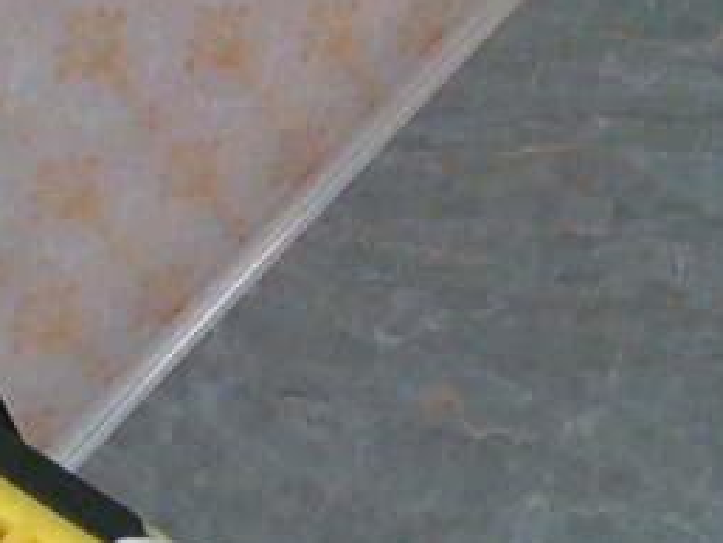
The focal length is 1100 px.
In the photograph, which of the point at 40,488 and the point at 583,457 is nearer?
the point at 40,488

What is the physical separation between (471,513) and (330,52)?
14.84 inches

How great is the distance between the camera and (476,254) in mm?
650

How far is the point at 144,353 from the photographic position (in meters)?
0.774

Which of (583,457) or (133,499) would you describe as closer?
(583,457)

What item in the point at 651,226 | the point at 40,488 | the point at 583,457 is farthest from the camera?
the point at 651,226

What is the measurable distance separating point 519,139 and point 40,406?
1.216 ft

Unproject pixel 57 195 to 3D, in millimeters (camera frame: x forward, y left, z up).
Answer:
(696, 197, 49)

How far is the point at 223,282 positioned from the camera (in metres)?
0.742

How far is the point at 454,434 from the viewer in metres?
0.583

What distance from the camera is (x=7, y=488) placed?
0.489 feet

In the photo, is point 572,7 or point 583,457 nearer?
point 583,457

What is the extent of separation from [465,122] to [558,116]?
0.061 meters

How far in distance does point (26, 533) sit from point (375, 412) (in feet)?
1.548

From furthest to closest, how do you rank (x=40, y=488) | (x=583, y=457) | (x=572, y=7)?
(x=572, y=7) → (x=583, y=457) → (x=40, y=488)

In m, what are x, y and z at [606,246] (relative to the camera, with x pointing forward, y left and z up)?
(0.615, -0.130, 0.014)

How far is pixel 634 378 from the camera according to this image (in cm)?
56.0

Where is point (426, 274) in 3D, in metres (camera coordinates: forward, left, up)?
(0.656, -0.036, -0.002)

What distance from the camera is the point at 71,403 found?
30.26 inches

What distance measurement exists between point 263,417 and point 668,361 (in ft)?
0.742

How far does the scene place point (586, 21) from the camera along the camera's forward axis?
0.729m

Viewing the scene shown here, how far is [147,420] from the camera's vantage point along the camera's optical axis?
678mm

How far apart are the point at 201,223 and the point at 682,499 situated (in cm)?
39.4
